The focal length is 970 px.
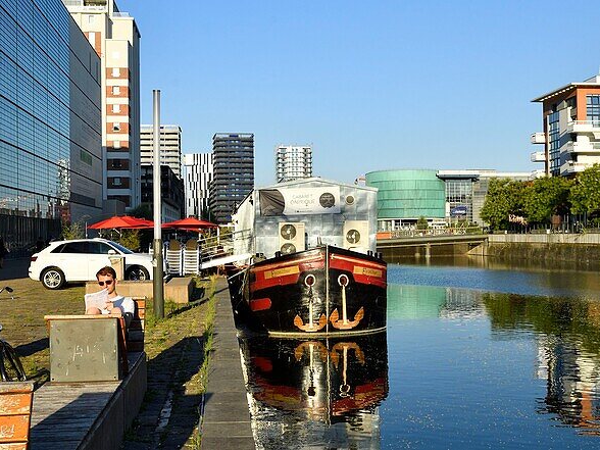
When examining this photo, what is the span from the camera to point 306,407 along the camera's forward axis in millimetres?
13753

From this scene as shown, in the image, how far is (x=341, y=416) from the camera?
517 inches

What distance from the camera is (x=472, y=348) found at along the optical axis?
68.4 feet

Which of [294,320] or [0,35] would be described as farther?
[0,35]

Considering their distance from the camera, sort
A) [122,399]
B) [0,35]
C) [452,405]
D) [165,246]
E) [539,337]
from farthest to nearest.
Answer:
[0,35], [165,246], [539,337], [452,405], [122,399]

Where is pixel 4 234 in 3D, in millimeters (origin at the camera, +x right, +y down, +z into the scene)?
(-22550, 703, 74673)

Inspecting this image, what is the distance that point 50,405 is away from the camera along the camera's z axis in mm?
8519

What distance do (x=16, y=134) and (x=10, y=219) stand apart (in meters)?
7.27

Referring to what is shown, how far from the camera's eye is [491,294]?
3951 centimetres

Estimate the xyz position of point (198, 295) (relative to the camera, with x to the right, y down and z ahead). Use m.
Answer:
(-3.13, 2.18, 30.04)

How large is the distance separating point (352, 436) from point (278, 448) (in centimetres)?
123

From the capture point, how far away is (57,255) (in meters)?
32.6

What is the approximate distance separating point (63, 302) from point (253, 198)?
5.90 m

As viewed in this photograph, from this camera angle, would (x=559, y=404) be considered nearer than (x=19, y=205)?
Yes

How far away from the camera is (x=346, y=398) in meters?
14.6

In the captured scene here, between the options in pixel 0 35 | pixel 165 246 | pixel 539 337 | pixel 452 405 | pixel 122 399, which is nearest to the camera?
pixel 122 399

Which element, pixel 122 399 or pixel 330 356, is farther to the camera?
pixel 330 356

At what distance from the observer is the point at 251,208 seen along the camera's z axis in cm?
3040

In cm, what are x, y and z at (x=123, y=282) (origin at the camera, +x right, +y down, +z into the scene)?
(-461, 150, 2553)

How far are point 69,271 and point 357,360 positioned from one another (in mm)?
16267

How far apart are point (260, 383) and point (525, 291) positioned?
26.7 metres

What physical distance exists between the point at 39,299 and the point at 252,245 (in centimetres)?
627

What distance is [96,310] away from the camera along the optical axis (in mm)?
11707
